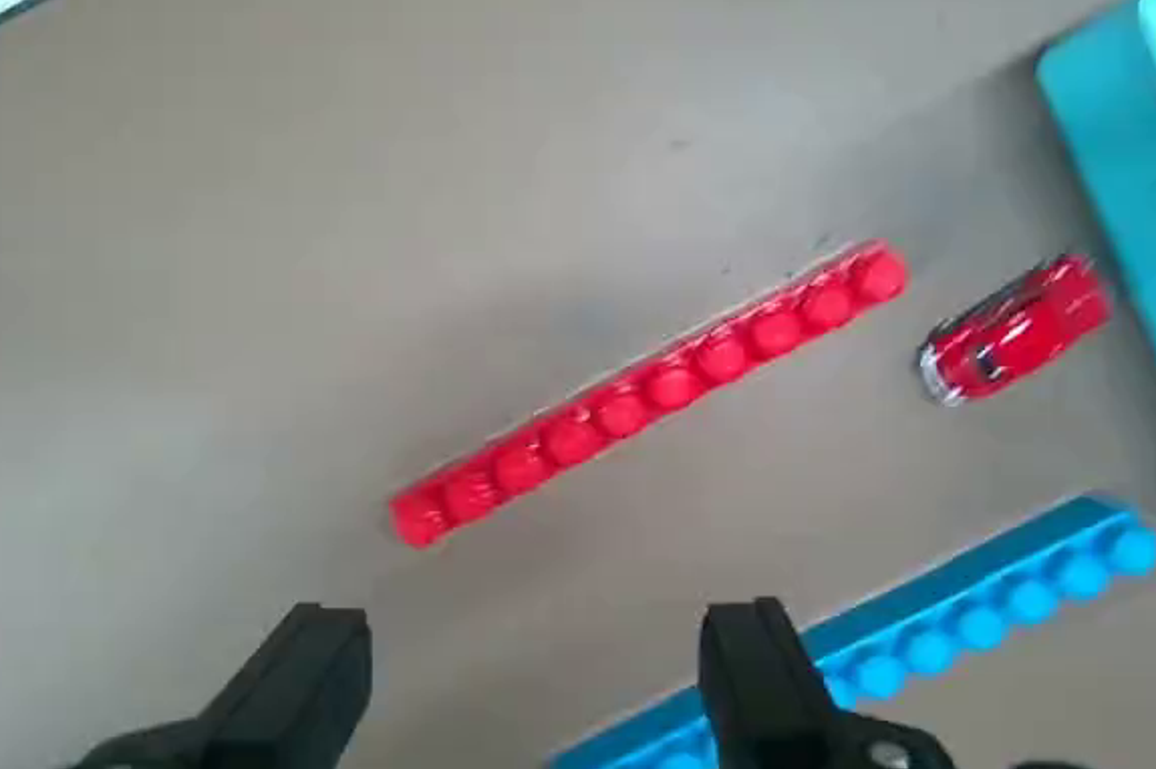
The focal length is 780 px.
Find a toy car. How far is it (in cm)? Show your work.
Location: (1016, 329)
Edge pixels: (991, 295), (1036, 369)
Size in pixels = sqrt((1036 - 991)^2 + (369 - 295)^2) = 87 px
Physical size: about 5.0 cm
Distance = focal length * physical size / size in pixels = 780 * 5.0 / 87 = 44.8 cm
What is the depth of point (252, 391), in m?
0.461
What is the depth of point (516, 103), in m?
0.442
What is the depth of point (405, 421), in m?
0.465
